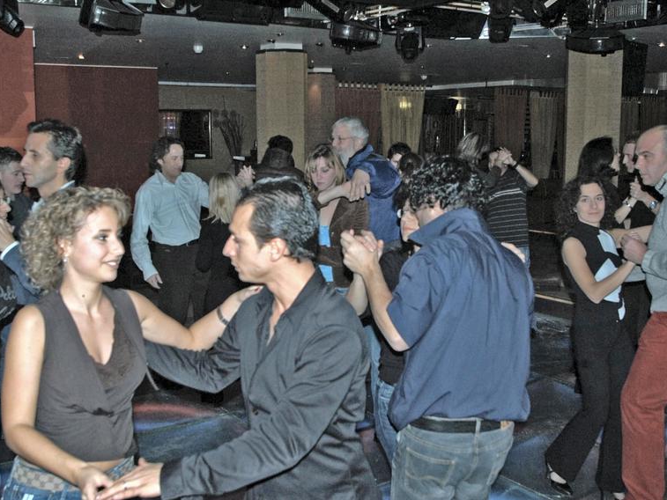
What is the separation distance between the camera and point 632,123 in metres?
17.4

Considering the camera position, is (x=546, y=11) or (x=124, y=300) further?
(x=546, y=11)

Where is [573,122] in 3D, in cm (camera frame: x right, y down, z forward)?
(289, -154, 952)

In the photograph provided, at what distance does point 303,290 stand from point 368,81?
15.3 meters

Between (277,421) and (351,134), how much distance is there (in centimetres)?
315

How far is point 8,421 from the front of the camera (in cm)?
181

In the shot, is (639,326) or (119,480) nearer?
(119,480)

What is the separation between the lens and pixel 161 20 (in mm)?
8136

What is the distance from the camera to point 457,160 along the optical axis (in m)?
2.41

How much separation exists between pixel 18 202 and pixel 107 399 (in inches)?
80.7

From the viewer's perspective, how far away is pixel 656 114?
17.6 metres

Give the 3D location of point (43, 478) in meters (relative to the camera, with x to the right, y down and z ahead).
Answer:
(-0.70, 0.55, 1.91)

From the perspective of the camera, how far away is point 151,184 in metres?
5.21

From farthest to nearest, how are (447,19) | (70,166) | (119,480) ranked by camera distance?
1. (447,19)
2. (70,166)
3. (119,480)

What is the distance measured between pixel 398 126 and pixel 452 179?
49.5ft

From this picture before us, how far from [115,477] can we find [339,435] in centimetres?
58

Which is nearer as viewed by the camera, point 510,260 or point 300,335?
point 300,335

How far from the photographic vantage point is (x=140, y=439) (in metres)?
4.36

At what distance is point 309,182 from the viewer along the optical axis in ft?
14.2

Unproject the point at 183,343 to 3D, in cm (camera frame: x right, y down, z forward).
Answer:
(-42, 26, 223)

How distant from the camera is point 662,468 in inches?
126

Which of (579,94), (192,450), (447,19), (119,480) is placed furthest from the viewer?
(579,94)

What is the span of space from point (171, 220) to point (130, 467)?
10.9 ft
